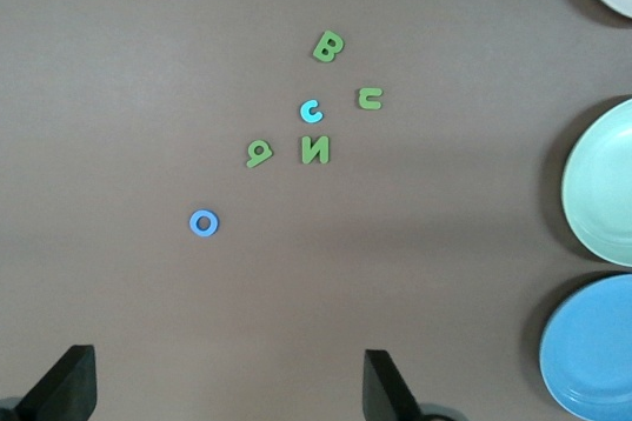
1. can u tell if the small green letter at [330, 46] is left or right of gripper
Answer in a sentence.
Compared with the jaws, the small green letter at [330, 46] is off to the right.
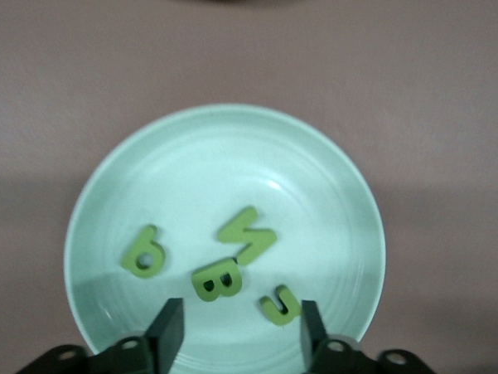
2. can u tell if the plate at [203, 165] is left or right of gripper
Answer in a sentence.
Compared with the jaws, the plate at [203, 165] is off to the left.
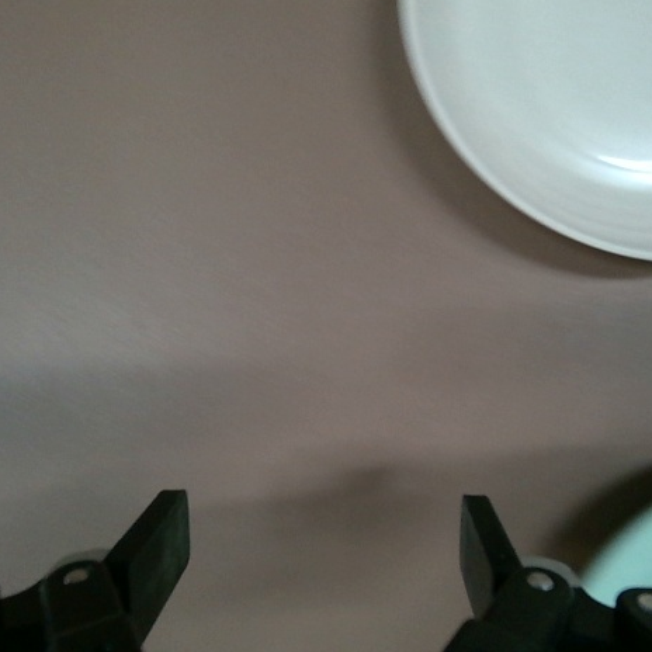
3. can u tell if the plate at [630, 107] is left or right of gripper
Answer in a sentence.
Compared with the jaws, the plate at [630, 107] is off to the right.
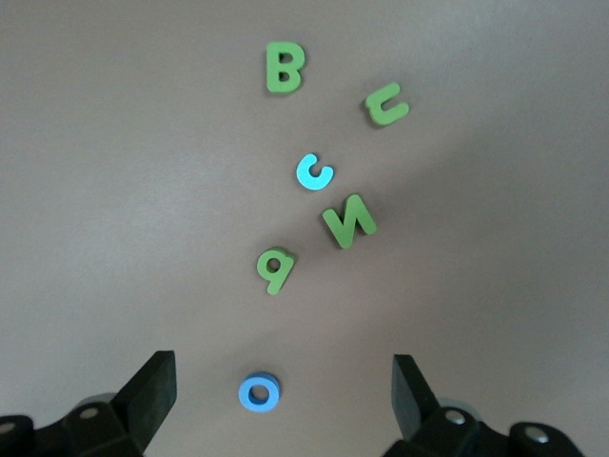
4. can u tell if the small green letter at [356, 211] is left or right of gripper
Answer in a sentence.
Compared with the jaws, the small green letter at [356, 211] is off to the right.
